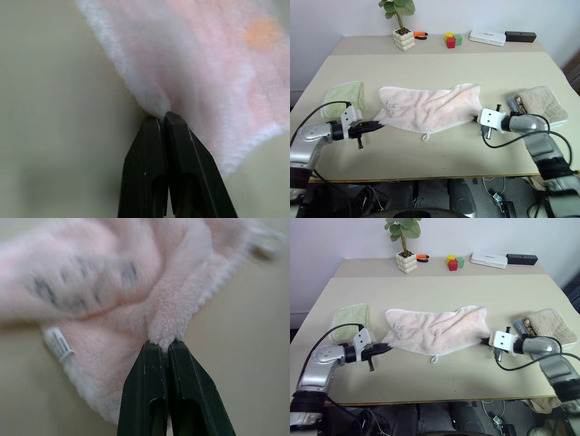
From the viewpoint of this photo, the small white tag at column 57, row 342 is 10.9cm away.
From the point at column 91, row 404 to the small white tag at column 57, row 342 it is 4.4cm.
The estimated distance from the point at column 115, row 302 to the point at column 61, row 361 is 4.7cm.
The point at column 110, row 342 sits 10.7cm from the camera.
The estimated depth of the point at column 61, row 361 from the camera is 10.3cm.
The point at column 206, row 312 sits 10.3cm from the camera.
